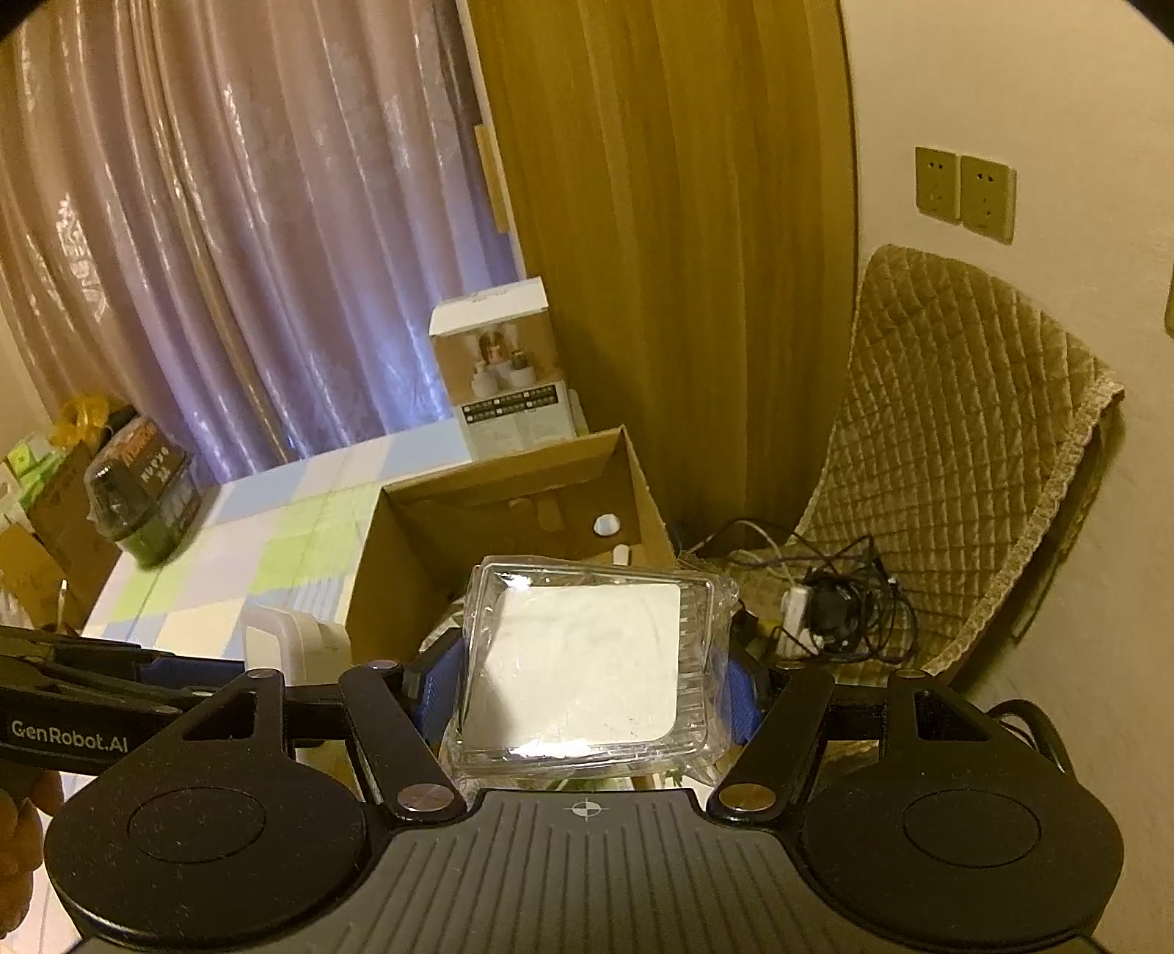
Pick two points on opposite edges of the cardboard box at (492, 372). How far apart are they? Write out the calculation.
True size ≈ 12.8 cm
Opposite edges: (445, 384), (558, 356)
Size in pixels = √((558 − 445)² + (384 − 356)²) = 116 px
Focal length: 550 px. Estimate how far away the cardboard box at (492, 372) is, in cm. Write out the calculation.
Distance = focal length × true size / size in pixels = 550 × 12.8 / 116 = 60.7 cm
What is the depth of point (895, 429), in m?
0.653
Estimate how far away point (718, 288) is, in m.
0.726
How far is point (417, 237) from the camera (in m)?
1.338
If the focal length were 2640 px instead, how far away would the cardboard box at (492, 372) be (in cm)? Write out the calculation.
Distance = focal length × true size / size in pixels = 2640 × 12.8 / 116 = 291.3 cm
